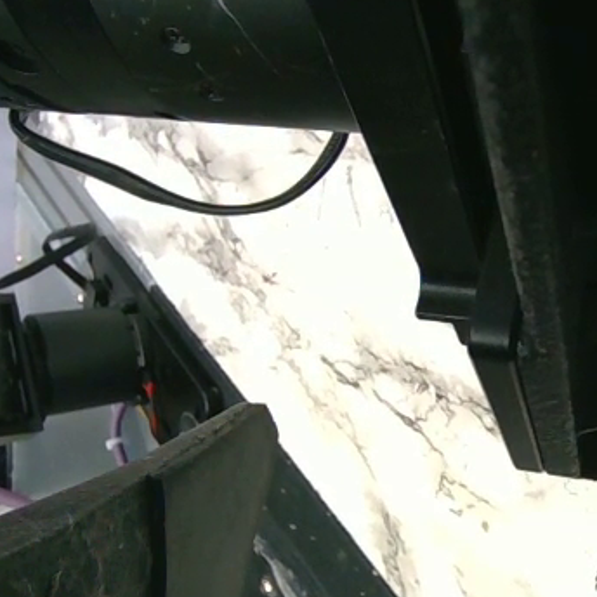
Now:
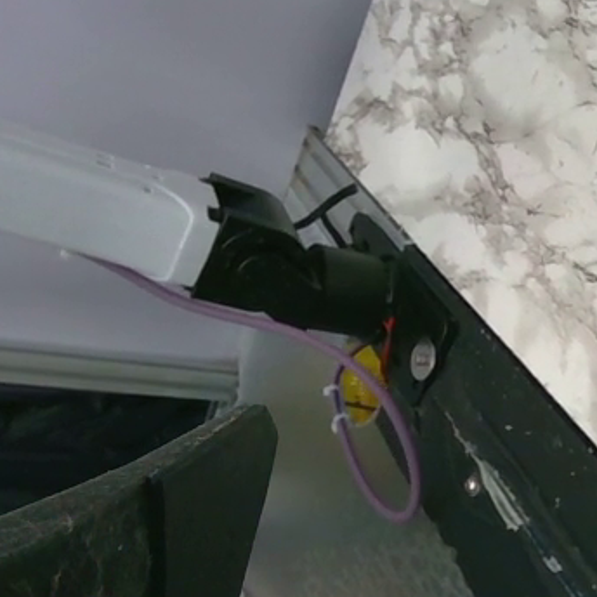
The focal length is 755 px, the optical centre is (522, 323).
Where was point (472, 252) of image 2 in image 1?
[218, 314]
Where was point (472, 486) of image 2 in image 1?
[268, 588]
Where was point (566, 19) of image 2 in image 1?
hidden
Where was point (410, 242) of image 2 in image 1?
[154, 282]
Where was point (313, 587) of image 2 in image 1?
out of view
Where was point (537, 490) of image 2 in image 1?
out of view
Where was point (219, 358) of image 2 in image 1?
out of view
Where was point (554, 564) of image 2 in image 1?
out of view
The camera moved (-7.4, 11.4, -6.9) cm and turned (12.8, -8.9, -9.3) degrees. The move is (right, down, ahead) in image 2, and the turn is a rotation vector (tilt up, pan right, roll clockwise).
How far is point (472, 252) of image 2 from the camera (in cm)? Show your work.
Match in image 1: (218, 314)
Lens distortion: small
Corrected for the turn = (218, 314) rotated by (-12.8, 8.9, 9.3) degrees = (335, 442)
Disparity in y = 442 − 252 = 190 px
Pixels from centre = 442 − 323 = 119 px
Depth = (focal length × move down − pixels from centre × move ahead) / disparity = (755 × 11.4 − 119 × (-6.9)) / 190 = (8607 − (-821.1)) / 190 = 9428.1 / 190 = 49.6 cm
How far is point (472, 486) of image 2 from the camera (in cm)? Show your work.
Match in image 1: (268, 588)
Lens distortion: small
Corrected for the turn = (268, 588) rotated by (-12.8, 8.9, 9.3) degrees = (319, 739)
Disparity in y = 739 − 486 = 253 px
Pixels from centre = 739 − 323 = 416 px
Depth = (focal length × move down − pixels from centre × move ahead) / disparity = (755 × 11.4 − 416 × (-6.9)) / 253 = (8607 − (-2870.4)) / 253 = 11477.4 / 253 = 45.4 cm
